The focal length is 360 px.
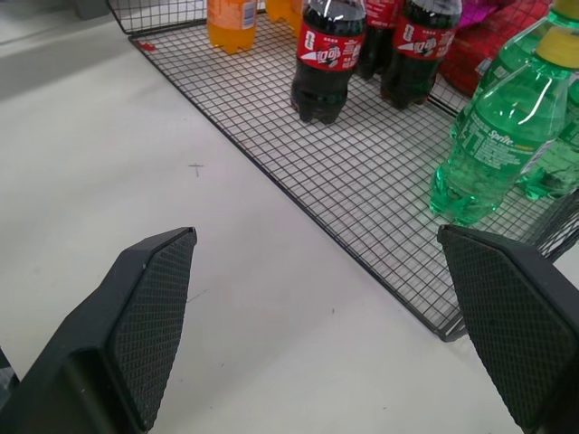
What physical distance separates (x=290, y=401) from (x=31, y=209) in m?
0.237

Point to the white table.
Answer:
(244,289)

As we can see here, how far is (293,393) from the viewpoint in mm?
217

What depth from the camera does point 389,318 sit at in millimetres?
260

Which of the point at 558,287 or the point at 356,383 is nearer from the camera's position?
the point at 558,287

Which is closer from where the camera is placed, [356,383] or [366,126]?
[356,383]

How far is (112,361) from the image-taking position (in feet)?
0.189

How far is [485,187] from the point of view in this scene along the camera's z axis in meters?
0.284

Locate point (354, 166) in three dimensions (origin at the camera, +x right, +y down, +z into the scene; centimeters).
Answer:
(6.8, -4.9, 35.9)

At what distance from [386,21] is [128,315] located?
0.431 metres

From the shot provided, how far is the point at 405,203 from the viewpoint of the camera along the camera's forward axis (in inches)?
13.26

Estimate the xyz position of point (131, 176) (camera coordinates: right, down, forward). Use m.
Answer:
(-0.134, -0.033, 0.306)

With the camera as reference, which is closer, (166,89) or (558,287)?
(558,287)

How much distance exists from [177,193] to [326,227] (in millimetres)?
129

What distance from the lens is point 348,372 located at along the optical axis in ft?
0.757

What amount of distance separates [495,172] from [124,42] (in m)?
0.437

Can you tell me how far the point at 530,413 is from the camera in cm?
6.6

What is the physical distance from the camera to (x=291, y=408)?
8.34 inches
